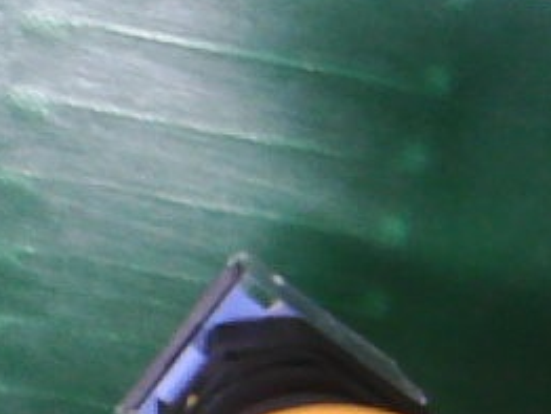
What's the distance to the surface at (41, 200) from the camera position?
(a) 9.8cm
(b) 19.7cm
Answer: b
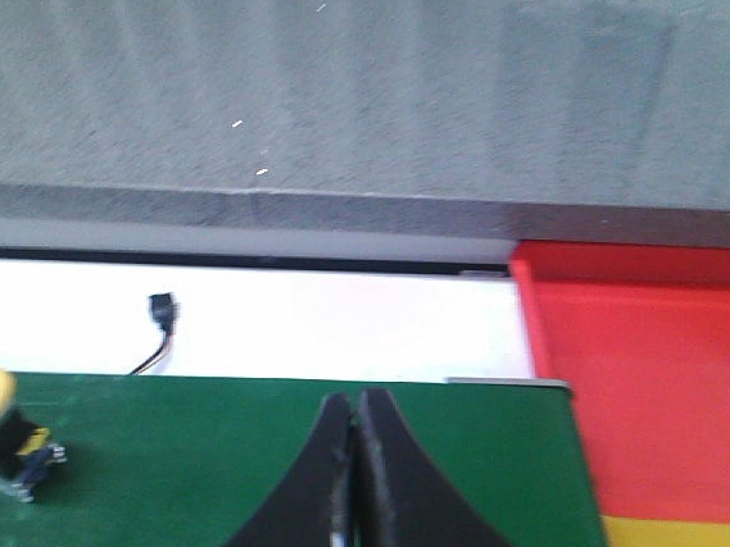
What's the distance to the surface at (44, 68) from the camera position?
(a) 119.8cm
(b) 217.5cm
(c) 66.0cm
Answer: c
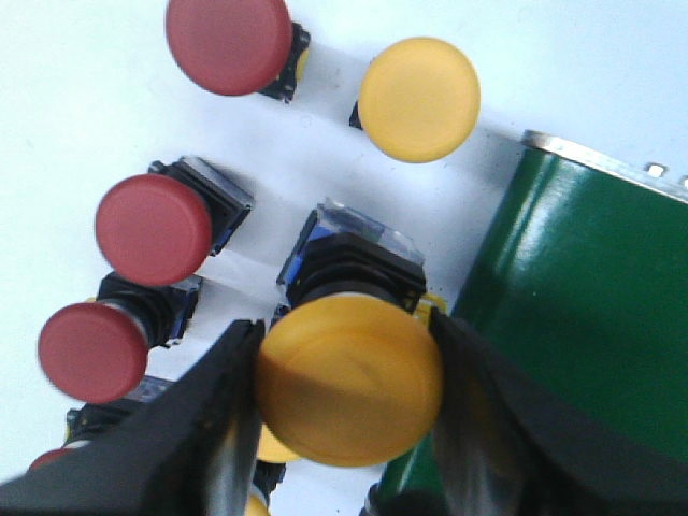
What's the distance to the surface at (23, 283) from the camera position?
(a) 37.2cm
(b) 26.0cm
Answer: b
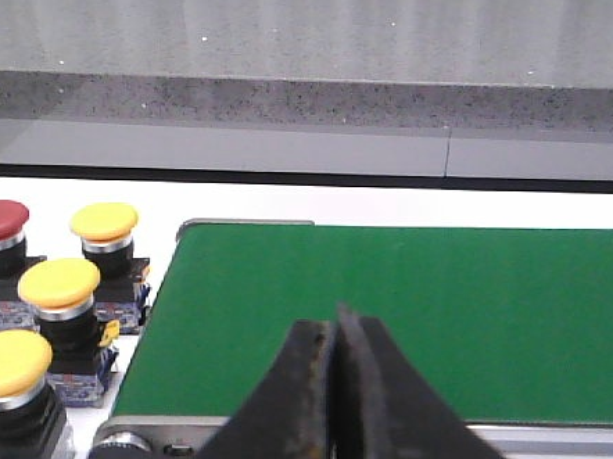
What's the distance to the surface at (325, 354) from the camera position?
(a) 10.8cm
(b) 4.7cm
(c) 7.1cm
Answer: a
